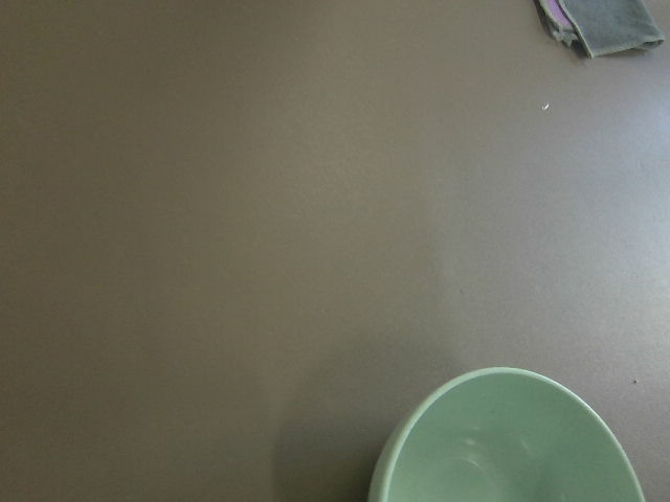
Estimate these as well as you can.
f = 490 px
Q1. What's the depth of point (293, 418) in this frame? A rough figure will do.
A1. roughly 241 mm

Q2. Quick one: point (380, 430) nearer the lens than point (510, 94)? Answer yes or no.
A2. yes

Q3. I'm trying to tell which is farther from the camera, point (559, 392) or point (466, 96).
A3. point (466, 96)

Q4. What distance separates point (365, 55) from the camera? A rough figure will do.
A4. roughly 341 mm

Q5. Looking at this photo, what's the depth of point (223, 261)? A rough figure will do.
A5. roughly 257 mm

Q6. If you measured straight from point (365, 55) to point (466, 96) with a ruler, what would you get? A rough figure will do.
A6. roughly 81 mm

Q7. What distance is there between point (380, 430) and point (293, 418)? A rough figure will do.
A7. roughly 47 mm

